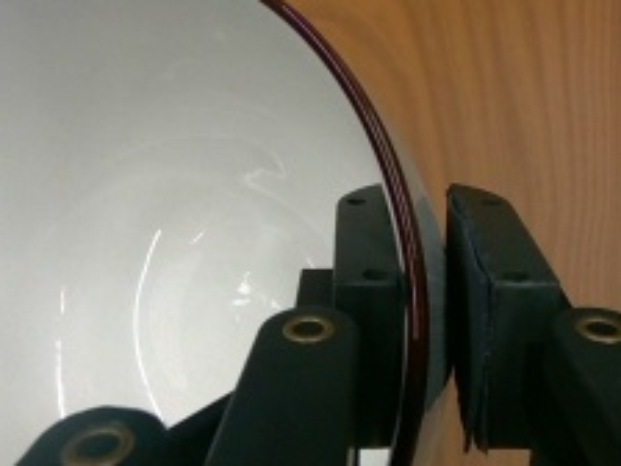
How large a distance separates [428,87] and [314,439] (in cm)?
18.4

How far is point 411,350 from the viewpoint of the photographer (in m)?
0.083

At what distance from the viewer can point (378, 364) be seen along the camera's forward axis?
0.081 m

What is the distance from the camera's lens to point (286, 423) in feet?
0.200

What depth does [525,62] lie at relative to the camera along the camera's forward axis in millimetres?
218

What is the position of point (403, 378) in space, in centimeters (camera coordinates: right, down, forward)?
(1.3, 2.0, 8.2)

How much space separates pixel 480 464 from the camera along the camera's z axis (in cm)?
18.0

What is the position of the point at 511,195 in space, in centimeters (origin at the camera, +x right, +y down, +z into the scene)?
(7.0, -1.3, 20.4)

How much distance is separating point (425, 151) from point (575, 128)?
54mm

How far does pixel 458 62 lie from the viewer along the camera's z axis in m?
0.222

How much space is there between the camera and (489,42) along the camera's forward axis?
223 millimetres

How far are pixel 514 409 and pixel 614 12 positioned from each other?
7.66 inches

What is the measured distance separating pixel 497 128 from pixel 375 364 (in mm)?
153

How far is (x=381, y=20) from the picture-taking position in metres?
0.233
